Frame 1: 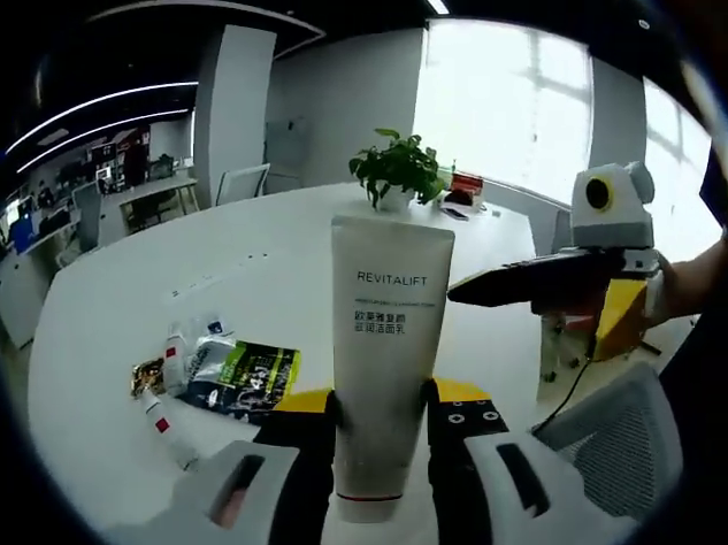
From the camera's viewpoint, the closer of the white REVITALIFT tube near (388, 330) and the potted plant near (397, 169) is the white REVITALIFT tube.
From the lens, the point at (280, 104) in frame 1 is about 285.8 centimetres away.
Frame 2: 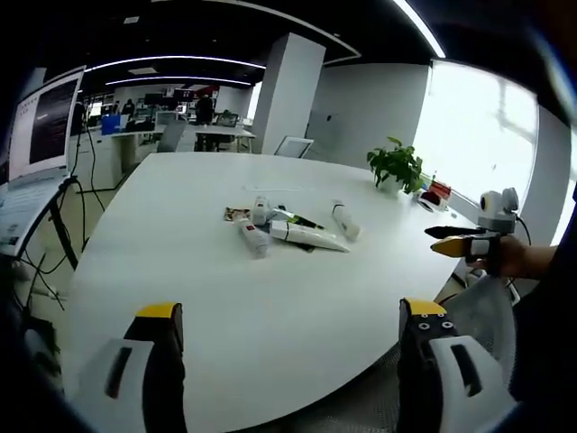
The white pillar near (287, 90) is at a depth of 253.7 centimetres.
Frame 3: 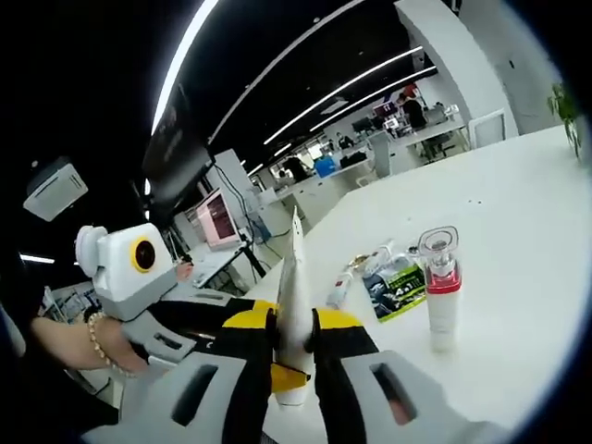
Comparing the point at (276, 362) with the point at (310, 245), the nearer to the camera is the point at (276, 362).
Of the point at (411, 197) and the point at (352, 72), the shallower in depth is the point at (411, 197).
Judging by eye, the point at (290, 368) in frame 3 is 8.5 centimetres from the camera.
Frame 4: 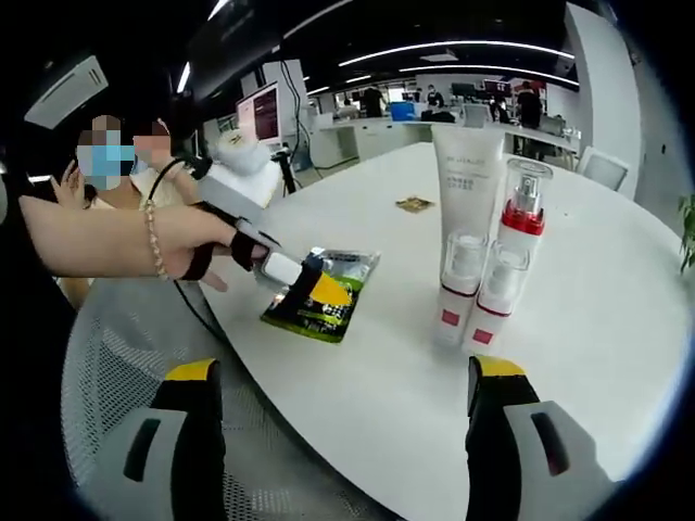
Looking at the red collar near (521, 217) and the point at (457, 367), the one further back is the point at (457, 367).
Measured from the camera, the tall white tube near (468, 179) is 15.9 centimetres away.
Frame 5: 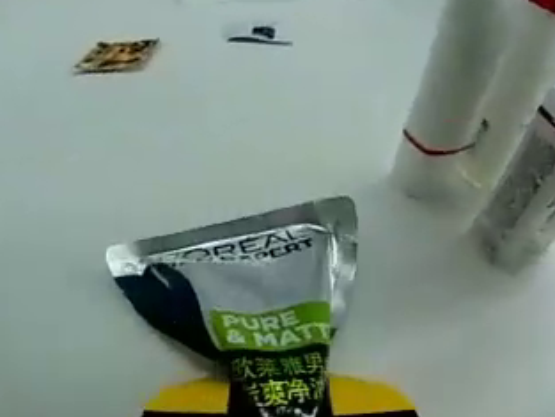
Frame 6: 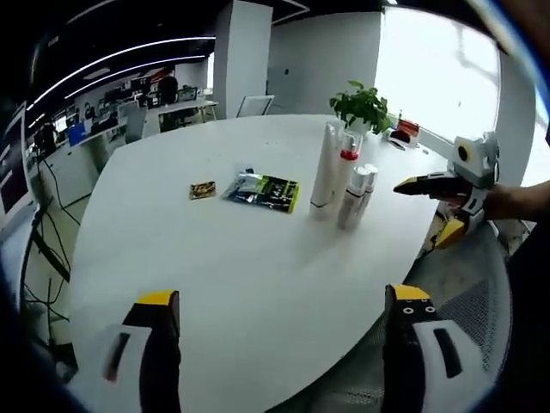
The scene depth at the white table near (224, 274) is 24.5 centimetres.
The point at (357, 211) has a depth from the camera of 31.5 centimetres.
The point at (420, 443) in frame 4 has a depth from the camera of 13.5 centimetres.
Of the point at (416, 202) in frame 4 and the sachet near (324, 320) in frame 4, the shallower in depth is the sachet near (324, 320) in frame 4.
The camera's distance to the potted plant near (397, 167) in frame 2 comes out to 94.3 centimetres.
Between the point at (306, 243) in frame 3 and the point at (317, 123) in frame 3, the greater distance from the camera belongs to the point at (317, 123) in frame 3.
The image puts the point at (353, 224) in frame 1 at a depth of 9.7 centimetres.
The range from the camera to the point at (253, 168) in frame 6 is 51.0 centimetres.
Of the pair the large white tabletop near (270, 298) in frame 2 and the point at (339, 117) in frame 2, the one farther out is the point at (339, 117) in frame 2.
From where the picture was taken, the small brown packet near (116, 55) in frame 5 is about 29.6 centimetres away.
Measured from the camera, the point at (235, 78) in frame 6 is 228.4 centimetres away.
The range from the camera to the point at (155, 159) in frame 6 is 54.9 centimetres.
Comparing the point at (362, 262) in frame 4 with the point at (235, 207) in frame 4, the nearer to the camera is the point at (235, 207) in frame 4.
